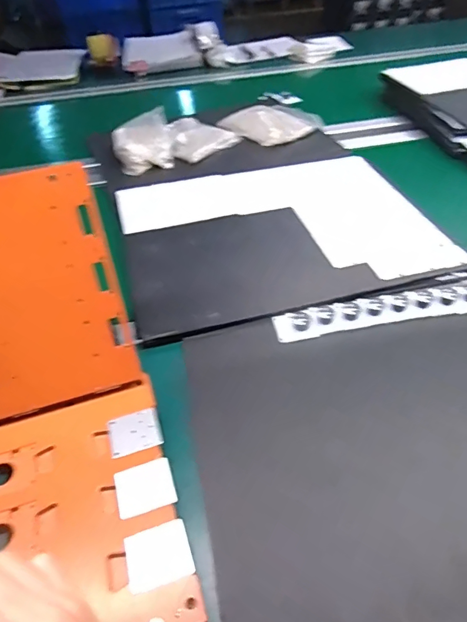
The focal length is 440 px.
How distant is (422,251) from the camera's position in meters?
0.65

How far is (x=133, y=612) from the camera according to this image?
0.34 metres

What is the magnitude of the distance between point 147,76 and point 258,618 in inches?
52.35

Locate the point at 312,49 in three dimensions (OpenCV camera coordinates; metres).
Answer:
(0.241, -0.804, 1.356)

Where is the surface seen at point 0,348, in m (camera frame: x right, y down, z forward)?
(-0.237, 0.038, 0.451)

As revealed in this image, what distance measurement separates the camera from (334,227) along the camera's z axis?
709 mm

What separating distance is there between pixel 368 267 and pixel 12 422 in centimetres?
49.2

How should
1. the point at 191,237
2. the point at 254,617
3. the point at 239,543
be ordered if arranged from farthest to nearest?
the point at 191,237 > the point at 239,543 > the point at 254,617

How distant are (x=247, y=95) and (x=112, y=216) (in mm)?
792

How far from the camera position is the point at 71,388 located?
468 mm

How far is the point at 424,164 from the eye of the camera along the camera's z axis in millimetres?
884

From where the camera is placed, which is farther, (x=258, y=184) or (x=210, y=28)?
(x=210, y=28)

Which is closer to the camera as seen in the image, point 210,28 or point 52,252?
point 52,252

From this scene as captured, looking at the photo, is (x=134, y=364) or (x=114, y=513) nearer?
(x=114, y=513)

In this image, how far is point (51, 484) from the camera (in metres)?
0.42

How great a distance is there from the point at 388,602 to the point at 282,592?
0.09 meters

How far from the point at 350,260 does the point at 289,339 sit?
0.17 m

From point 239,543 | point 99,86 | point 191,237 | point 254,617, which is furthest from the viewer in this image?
point 99,86

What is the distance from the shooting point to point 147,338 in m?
0.56

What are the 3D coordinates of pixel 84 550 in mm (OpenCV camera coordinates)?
(-127, 203, 376)

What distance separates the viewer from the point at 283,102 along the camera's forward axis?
1.13 m

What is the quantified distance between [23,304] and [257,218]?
414 millimetres

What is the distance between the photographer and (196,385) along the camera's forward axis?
1.731 feet
